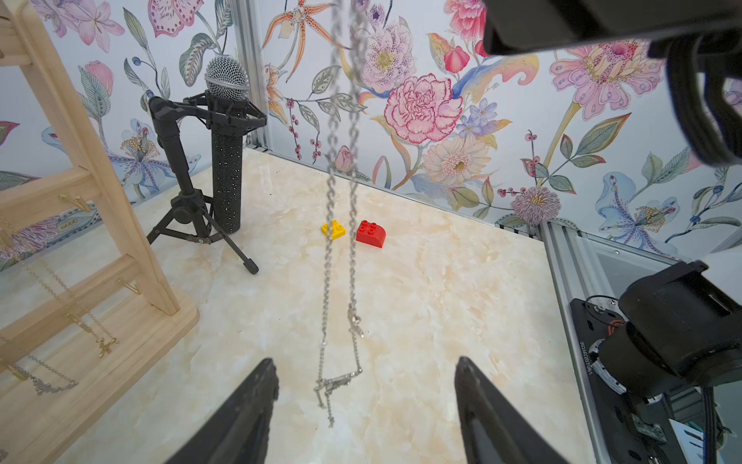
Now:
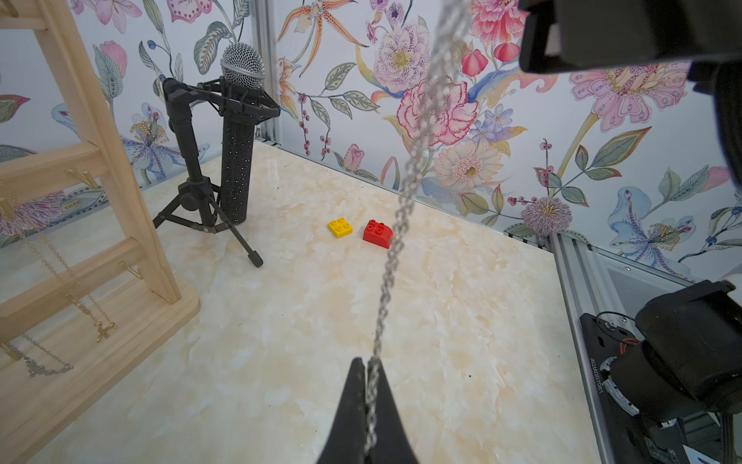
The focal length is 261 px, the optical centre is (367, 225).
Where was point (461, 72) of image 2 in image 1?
[444, 69]
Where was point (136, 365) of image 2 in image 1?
[139, 377]
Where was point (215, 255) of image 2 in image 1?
[211, 265]
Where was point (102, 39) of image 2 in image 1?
[87, 60]
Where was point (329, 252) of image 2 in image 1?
[323, 254]
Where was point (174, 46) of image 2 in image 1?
[159, 60]
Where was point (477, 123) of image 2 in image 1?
[463, 119]
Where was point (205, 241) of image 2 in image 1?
[200, 252]
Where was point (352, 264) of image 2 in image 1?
[346, 265]
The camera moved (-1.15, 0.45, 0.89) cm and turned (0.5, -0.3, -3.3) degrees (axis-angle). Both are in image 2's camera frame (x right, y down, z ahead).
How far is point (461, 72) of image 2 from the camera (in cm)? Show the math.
Match in image 1: (444, 69)
Lens distortion: small, but non-square pixels can throw off triangulation
Depth by eye: about 48.8 cm
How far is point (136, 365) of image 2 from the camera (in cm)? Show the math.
Match in image 1: (139, 377)
Lens distortion: small, but non-square pixels can throw off triangulation
Depth by eye: about 25.3 cm
